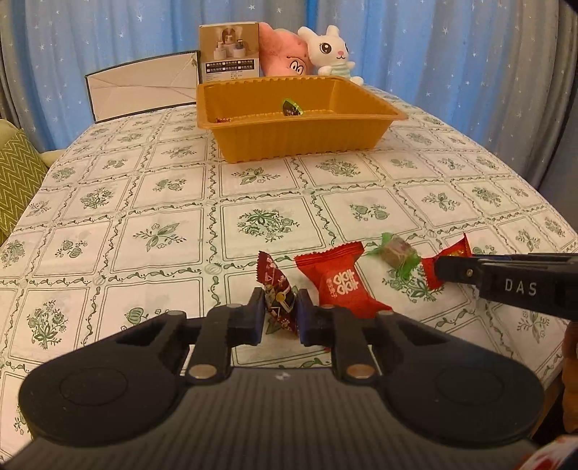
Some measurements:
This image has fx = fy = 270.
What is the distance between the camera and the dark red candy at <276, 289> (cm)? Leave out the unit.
14.2
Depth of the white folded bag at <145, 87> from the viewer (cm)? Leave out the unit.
47.8
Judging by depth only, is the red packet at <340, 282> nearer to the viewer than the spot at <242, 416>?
no
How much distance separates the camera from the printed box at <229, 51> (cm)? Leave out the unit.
49.3
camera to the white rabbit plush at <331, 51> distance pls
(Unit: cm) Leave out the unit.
51.4
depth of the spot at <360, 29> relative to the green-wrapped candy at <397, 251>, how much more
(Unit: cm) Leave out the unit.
44.0
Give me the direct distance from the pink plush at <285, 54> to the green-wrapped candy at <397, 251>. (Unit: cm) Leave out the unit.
54.8
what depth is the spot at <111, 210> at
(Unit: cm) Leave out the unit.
25.2
